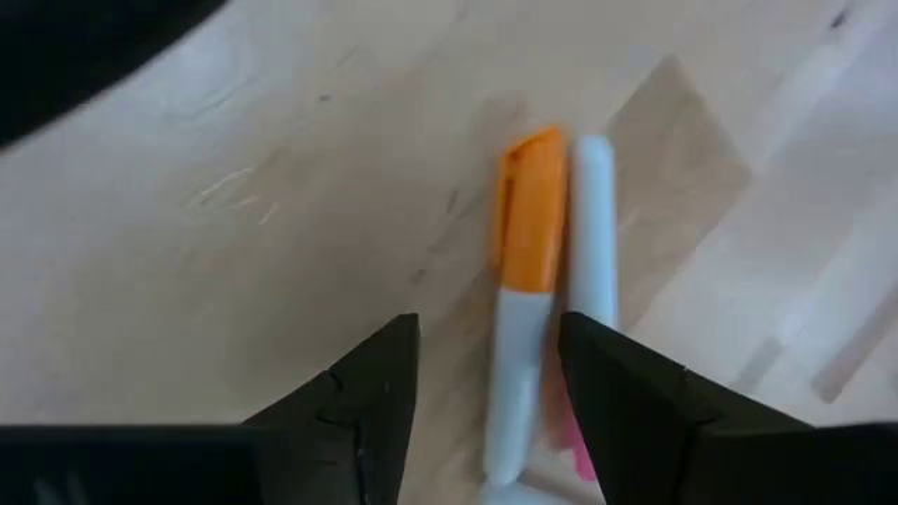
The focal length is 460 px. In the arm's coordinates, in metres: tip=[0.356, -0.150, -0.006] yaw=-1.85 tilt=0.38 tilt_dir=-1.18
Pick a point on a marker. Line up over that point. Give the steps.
Marker: pixel (531, 190)
Spot straight below the gripper: (491, 333)
Gap right in the picture: about 0.007 m
Gap up in the picture: about 0.034 m
Picture right, in the arm's axes = (cos(yaw), sin(yaw)) = (cos(-1.85), sin(-1.85)) = (-0.276, -0.961)
Picture up, in the arm's axes = (-sin(yaw), cos(yaw)) = (0.961, -0.276)
Move = gap right * picture right + gap up * picture up = 0.007 * (-0.276, -0.961) + 0.034 * (0.961, -0.276) = (0.031, -0.016) m
Target = tip + move = (0.356, -0.150) + (0.031, -0.016) = (0.387, -0.166) m
Distance to move = sqrt(0.031^2 + (-0.016)^2) = 0.035 m
Lined up before the move (within 0.02 m)? 0.035 >= 0.02, so no
